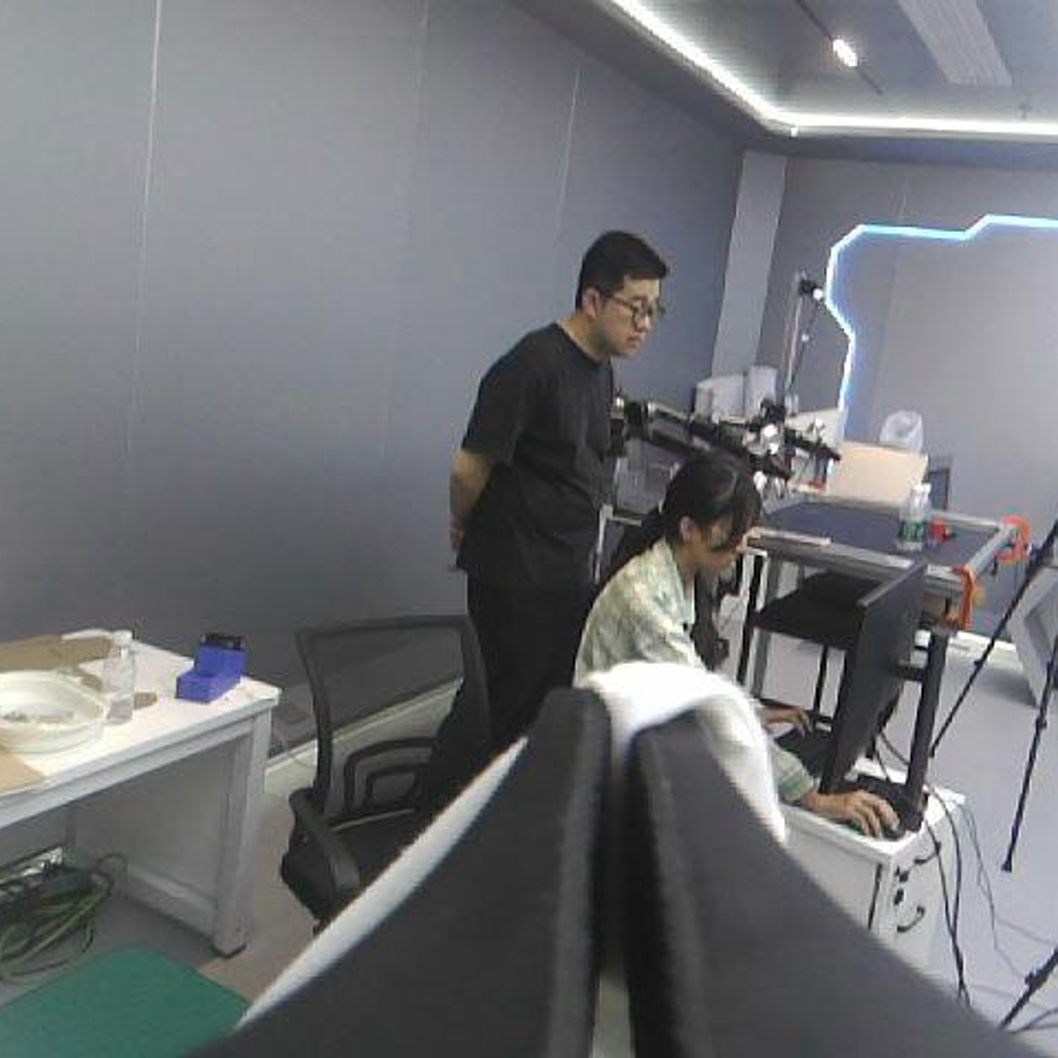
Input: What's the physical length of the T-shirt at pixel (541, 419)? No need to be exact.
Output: 53 centimeters
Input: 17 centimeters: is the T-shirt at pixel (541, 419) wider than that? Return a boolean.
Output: true
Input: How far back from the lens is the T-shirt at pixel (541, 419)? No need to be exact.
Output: 221 centimeters
